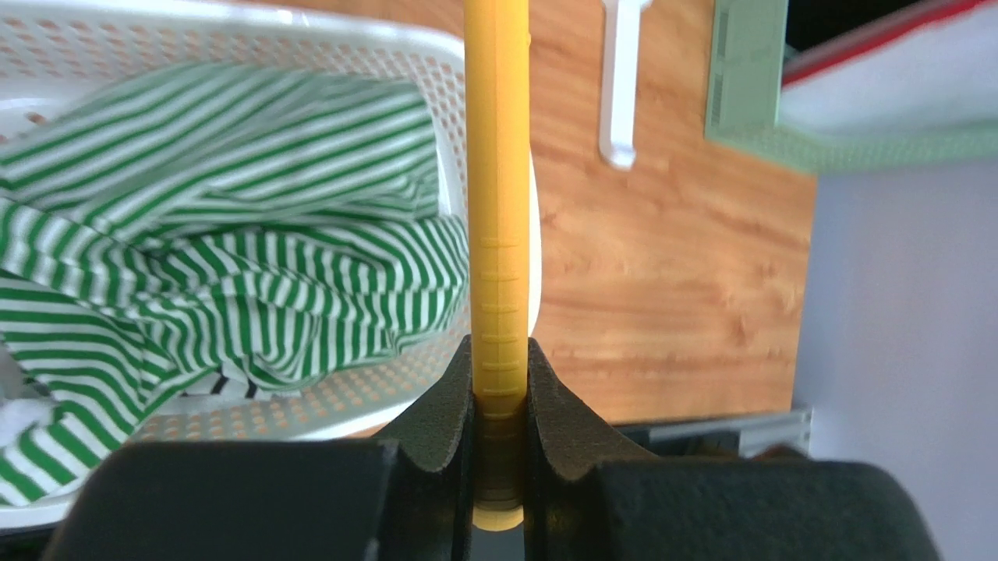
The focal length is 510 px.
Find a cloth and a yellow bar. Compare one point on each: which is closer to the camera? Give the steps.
Cloth: at (227, 236), depth ≈ 24.1 cm
Yellow bar: at (500, 285), depth ≈ 9.2 cm
Depths: 9.2 < 24.1
Closer: yellow bar
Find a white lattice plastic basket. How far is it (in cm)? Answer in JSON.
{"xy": [78, 45], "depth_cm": 25.5}
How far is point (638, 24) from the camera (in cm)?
54.2
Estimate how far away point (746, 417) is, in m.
0.703
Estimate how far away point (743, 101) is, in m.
0.572
